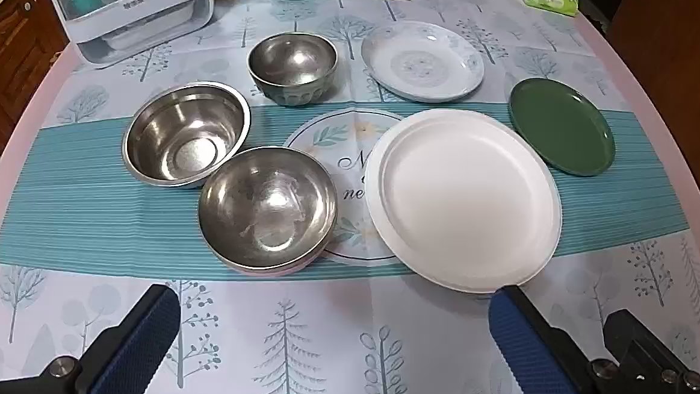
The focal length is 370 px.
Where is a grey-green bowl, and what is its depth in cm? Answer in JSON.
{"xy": [291, 65], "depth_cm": 46.4}
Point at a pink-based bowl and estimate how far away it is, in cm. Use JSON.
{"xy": [269, 209], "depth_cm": 35.1}
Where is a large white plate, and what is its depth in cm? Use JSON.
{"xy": [462, 198], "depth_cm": 39.0}
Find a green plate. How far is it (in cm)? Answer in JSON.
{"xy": [561, 126], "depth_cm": 44.8}
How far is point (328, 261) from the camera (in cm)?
35.3
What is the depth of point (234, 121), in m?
0.416
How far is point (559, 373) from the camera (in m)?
0.067
